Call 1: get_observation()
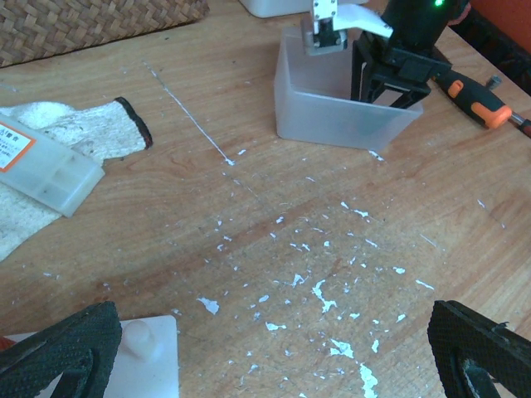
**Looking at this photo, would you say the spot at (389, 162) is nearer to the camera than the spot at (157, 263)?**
No

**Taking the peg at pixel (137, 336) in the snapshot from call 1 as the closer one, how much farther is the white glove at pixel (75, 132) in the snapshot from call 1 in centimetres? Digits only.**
10.1

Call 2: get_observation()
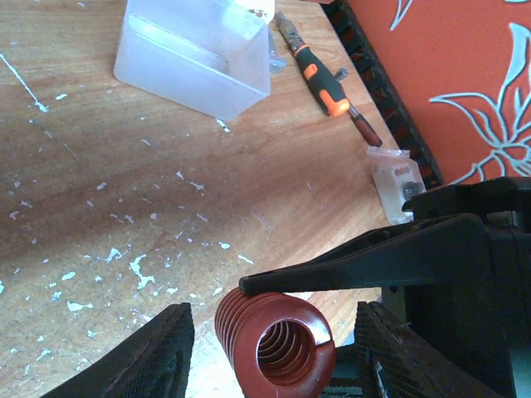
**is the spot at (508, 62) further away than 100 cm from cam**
No

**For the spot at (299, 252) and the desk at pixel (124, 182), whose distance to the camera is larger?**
spot at (299, 252)

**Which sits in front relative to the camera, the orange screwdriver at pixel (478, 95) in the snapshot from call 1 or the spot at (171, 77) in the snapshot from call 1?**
spot at (171, 77) in the snapshot from call 1

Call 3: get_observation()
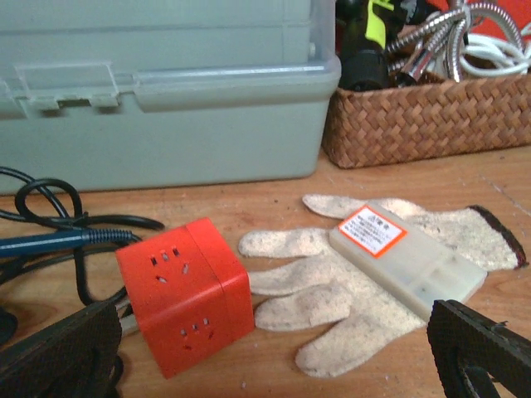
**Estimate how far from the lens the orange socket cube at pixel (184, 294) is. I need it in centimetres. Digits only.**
16.2

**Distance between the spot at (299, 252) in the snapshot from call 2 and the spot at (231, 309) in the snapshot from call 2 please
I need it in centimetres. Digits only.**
28.4

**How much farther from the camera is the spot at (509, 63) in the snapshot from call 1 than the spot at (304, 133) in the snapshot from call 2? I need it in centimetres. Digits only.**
13.0

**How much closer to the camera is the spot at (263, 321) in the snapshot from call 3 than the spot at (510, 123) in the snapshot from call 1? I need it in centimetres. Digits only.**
28.3

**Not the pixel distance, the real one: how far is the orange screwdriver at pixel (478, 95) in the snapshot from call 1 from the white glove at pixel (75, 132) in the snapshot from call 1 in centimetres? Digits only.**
50.0

